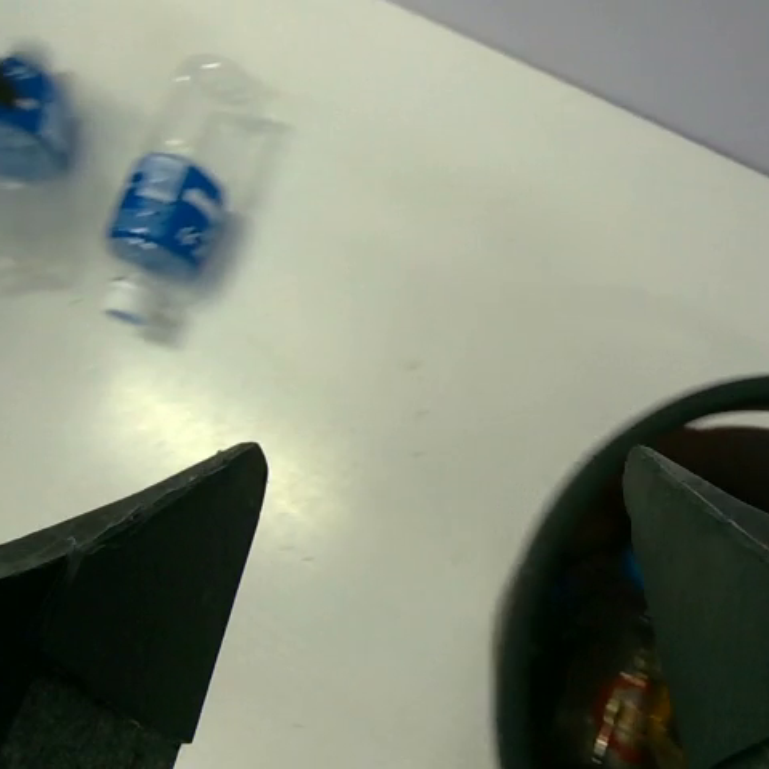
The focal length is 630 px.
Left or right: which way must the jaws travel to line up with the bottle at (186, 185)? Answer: Left, I think.
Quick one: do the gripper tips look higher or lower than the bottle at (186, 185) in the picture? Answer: In the picture, the gripper tips appear lower than the bottle at (186, 185).
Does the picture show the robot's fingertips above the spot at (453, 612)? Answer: Yes.
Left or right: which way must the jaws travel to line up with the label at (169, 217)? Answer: Left, I think.
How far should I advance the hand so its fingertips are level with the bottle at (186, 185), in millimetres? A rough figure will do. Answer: The bottle at (186, 185) is 303 mm ahead.
